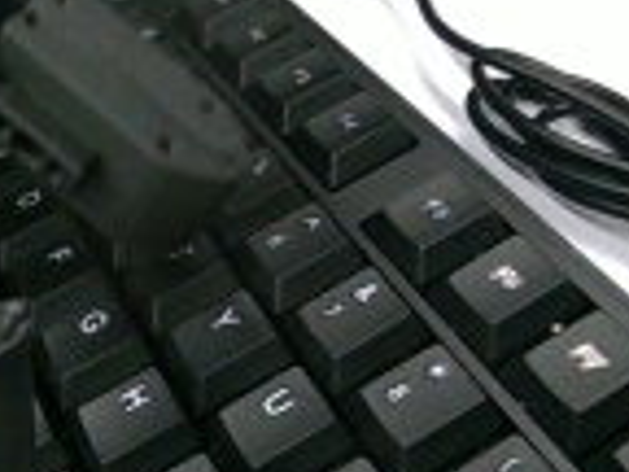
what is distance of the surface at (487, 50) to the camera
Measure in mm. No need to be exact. 202
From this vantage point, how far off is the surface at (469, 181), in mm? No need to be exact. 169
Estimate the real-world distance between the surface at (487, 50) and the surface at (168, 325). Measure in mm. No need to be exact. 91
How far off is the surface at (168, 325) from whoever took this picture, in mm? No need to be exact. 160
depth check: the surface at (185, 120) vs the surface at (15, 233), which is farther surface at (15, 233)
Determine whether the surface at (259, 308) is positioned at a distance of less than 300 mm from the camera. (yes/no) Yes.
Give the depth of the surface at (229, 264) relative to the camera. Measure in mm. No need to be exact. 170
